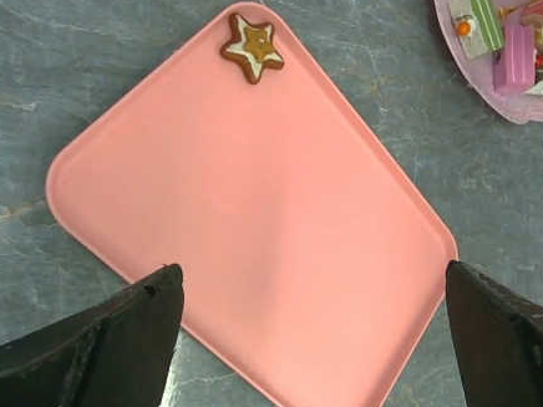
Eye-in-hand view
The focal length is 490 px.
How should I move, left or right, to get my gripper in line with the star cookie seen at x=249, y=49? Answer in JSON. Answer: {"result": "left"}
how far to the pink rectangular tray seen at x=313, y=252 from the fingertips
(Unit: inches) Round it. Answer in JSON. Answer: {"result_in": 10}
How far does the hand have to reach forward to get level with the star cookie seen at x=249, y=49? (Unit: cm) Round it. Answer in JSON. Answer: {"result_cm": 24}
